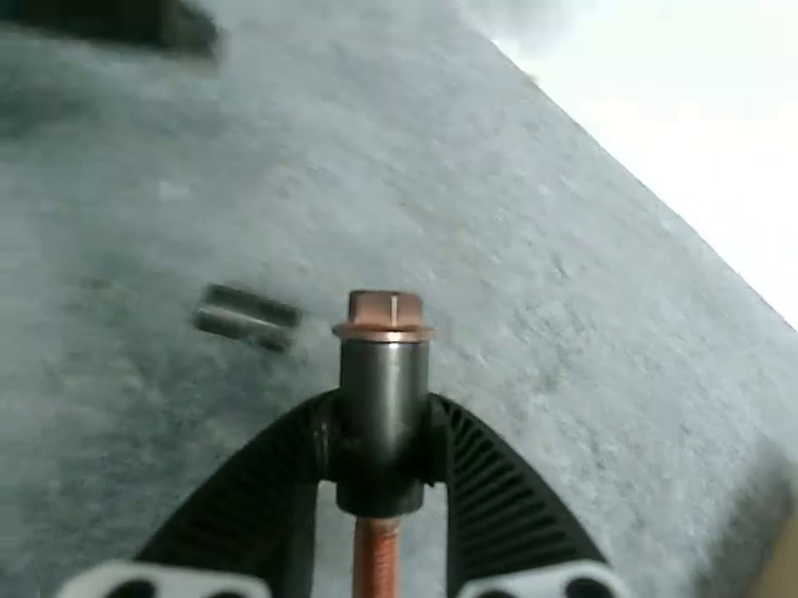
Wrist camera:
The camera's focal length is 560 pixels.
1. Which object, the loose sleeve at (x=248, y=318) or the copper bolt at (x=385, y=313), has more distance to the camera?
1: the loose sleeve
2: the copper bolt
1: the loose sleeve
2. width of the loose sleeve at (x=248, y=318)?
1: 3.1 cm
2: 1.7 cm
2: 1.7 cm
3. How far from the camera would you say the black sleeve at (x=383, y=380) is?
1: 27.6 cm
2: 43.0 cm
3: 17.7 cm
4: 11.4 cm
4: 11.4 cm
